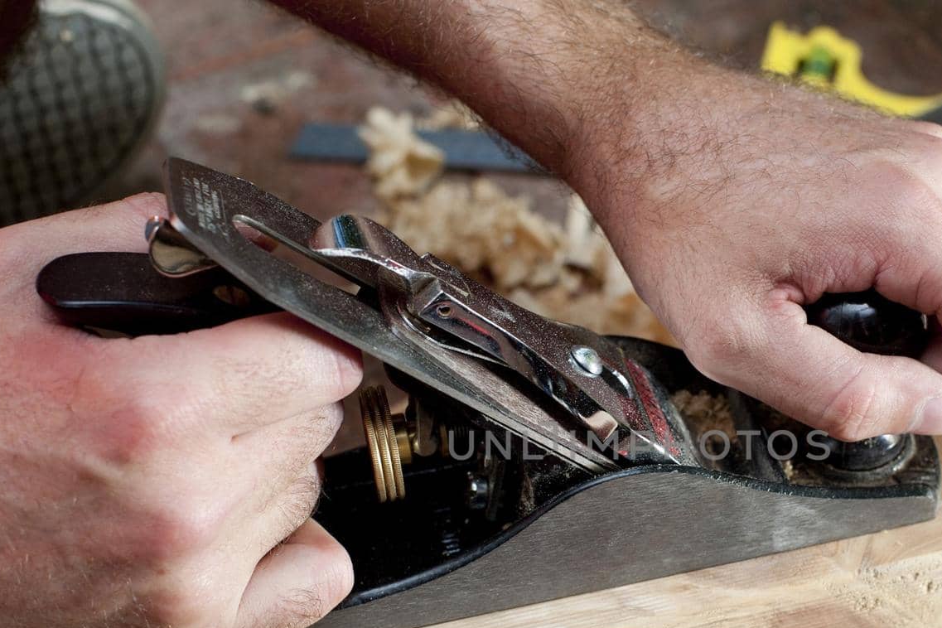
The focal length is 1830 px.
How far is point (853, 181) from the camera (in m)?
0.516
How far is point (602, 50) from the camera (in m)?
0.596
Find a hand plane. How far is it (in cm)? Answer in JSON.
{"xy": [503, 417], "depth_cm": 49.2}
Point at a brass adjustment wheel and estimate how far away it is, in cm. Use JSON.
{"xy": [384, 442], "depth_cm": 51.0}
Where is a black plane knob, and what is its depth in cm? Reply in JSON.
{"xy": [876, 340], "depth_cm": 51.6}
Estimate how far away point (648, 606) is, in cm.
52.7
